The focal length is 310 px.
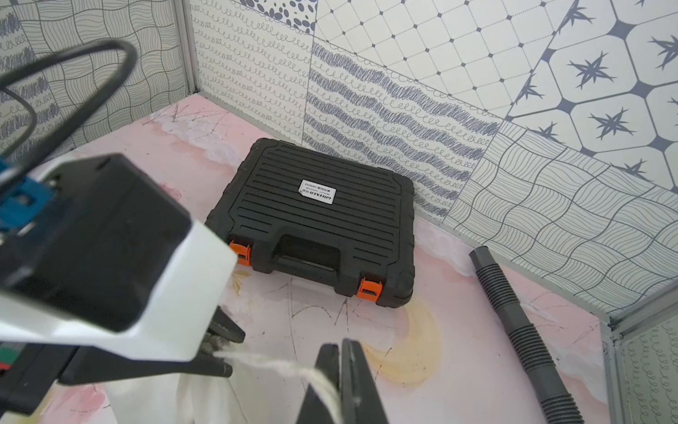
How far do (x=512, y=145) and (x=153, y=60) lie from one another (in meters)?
0.88

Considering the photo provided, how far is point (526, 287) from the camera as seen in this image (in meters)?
0.65

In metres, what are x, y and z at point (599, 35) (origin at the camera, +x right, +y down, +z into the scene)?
(0.369, -0.234, 0.417)

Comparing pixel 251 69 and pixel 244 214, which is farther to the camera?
pixel 251 69

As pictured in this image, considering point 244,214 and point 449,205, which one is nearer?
point 244,214

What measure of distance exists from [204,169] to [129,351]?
671 mm

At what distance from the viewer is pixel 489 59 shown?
0.50 m

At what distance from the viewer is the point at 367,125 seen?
0.69 meters

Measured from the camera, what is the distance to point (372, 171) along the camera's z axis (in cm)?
67.3

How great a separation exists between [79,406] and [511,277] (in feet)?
2.43

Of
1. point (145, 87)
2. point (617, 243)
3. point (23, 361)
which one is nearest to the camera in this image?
point (23, 361)

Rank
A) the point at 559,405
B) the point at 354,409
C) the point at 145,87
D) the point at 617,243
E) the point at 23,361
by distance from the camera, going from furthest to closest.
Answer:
the point at 145,87 > the point at 617,243 > the point at 559,405 > the point at 23,361 > the point at 354,409

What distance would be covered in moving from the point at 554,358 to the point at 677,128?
0.39 metres

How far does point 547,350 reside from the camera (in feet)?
1.72

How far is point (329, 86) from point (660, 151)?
0.59 meters

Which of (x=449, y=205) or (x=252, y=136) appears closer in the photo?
(x=449, y=205)

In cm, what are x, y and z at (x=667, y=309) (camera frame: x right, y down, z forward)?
(59.9, 16.2, 57.8)

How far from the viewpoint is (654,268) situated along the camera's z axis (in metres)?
0.57

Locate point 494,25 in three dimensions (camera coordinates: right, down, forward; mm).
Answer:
(248, -278, 468)

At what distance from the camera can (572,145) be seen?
51.3 centimetres

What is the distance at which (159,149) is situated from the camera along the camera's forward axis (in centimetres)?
70.7

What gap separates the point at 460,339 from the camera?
55.5cm

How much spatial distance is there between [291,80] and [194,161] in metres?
0.29
